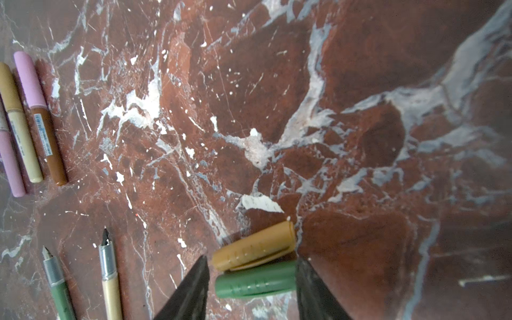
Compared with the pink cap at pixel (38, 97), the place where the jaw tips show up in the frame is lower.
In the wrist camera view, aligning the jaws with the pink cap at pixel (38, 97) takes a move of 8.7 inches left and 2.3 inches up.
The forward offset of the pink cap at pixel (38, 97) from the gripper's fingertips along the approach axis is 5.5 inches.
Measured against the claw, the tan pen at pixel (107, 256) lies left.
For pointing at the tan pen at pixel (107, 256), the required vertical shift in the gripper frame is down.
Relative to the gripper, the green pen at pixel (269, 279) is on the right.
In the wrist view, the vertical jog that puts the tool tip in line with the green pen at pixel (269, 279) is 0.7 inches down.
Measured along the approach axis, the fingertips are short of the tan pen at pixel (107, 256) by 2.0 inches.
